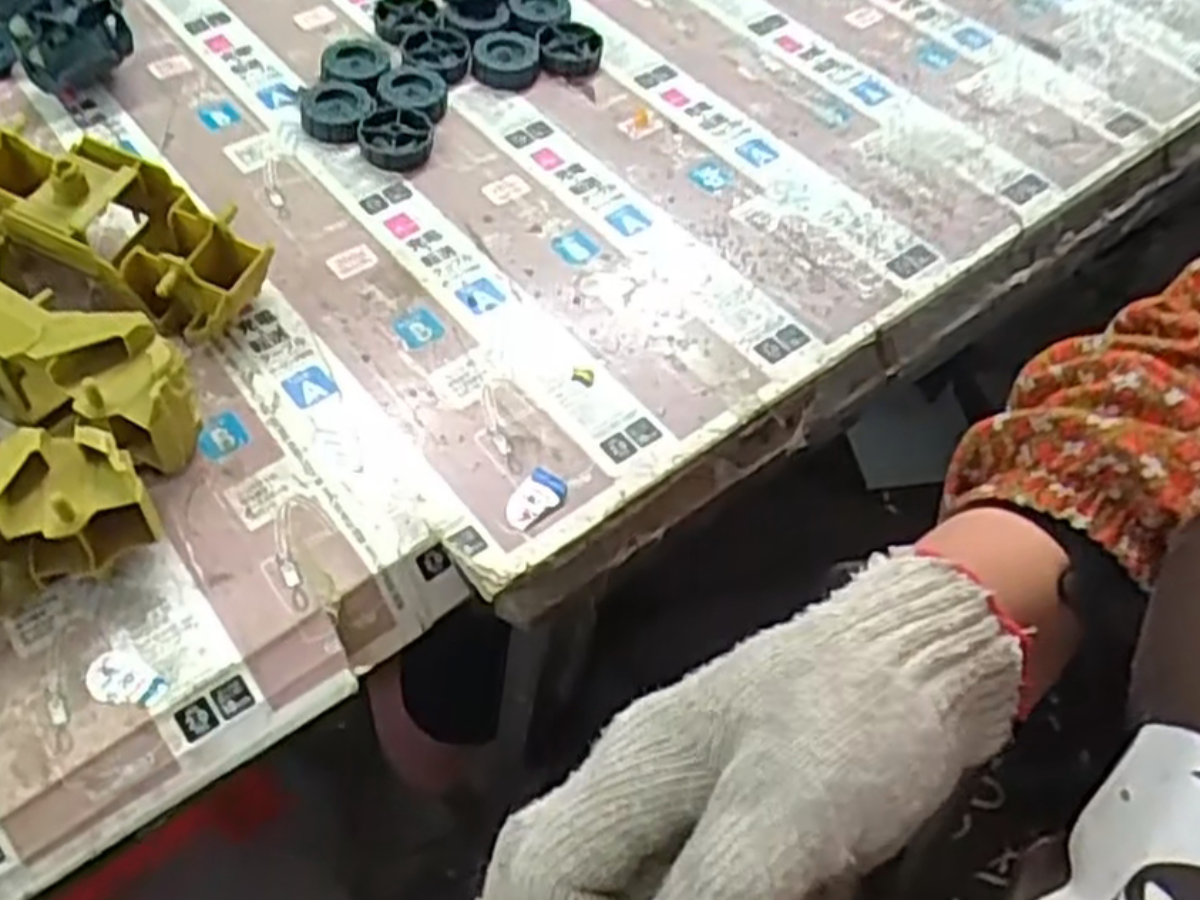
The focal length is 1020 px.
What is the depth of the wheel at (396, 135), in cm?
53.7
